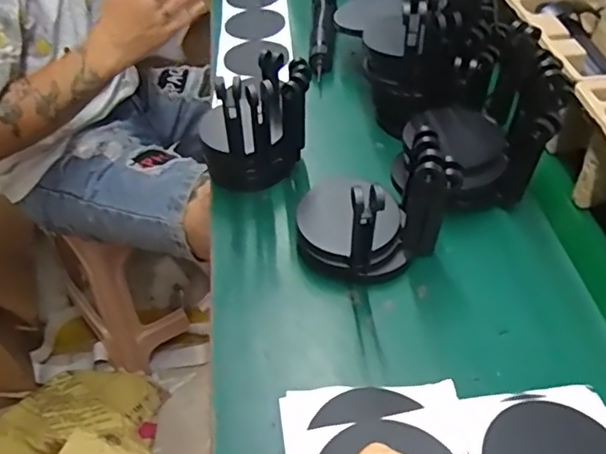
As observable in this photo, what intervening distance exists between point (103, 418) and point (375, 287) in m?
0.730

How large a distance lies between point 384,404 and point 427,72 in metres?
0.398

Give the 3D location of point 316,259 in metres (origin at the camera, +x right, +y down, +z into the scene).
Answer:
(0.012, 0.032, 0.540)

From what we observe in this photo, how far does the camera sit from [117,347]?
3.913 ft

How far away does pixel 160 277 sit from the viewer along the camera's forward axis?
1.448 meters

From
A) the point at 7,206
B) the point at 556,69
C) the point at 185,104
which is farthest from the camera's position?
the point at 7,206

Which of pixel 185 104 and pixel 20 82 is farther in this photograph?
pixel 185 104

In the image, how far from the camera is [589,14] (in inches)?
27.32

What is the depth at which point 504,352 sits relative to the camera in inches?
19.27

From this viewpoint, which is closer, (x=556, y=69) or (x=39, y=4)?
(x=556, y=69)

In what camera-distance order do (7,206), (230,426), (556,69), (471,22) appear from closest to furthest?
(230,426) < (556,69) < (471,22) < (7,206)

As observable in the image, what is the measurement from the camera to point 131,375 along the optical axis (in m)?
1.234

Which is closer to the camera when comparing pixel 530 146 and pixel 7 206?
pixel 530 146

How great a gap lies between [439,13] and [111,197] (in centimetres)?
52.5

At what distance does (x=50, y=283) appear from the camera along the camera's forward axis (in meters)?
1.467

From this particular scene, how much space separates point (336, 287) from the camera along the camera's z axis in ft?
1.734

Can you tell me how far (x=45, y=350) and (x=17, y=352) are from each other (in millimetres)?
150

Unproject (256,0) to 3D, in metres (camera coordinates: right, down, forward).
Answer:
(-0.079, -0.382, 0.919)

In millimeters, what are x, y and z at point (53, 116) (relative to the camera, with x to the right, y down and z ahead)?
(-333, -148, 700)

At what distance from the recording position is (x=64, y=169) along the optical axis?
0.822 m

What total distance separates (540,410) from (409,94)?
0.386m

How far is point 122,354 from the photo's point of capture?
1.193 m

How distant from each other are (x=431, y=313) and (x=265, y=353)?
0.158m
